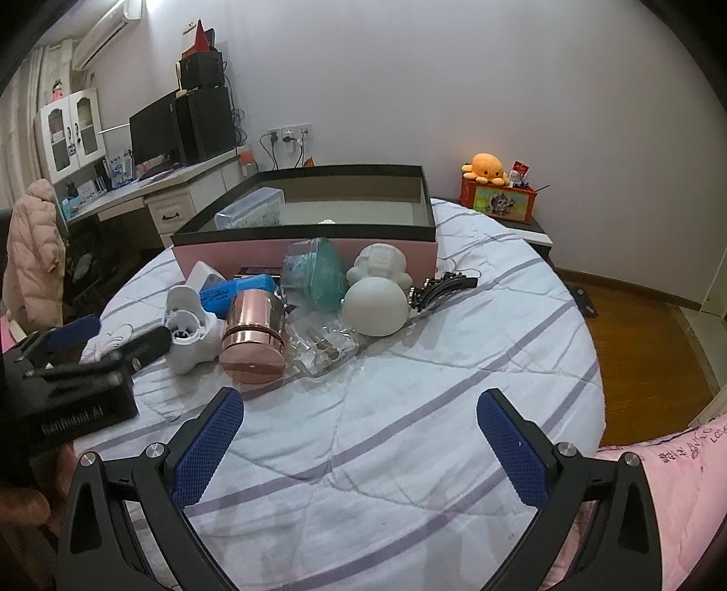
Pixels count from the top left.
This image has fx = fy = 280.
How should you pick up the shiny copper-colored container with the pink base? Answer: Grip its sides gently to avoid slipping or scratching.
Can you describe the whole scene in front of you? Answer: I see a room with a round-edged surface covered in a white cloth with purple stripes, holding a pink box with a dark rim and a cluster of small items in front of it. Behind it on the left is a white desk with a monitor and dark equipment, and an orange plush toy sits on a colorful box to the right. A pink fabric lies at the lower right, and the floor beyond is brown.
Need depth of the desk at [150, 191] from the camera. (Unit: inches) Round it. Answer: 36 in
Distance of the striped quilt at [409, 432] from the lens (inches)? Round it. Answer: 6 in
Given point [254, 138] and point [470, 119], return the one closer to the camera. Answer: Point [470, 119]
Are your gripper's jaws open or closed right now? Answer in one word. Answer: Open
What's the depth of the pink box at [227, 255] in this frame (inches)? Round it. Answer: 10 in
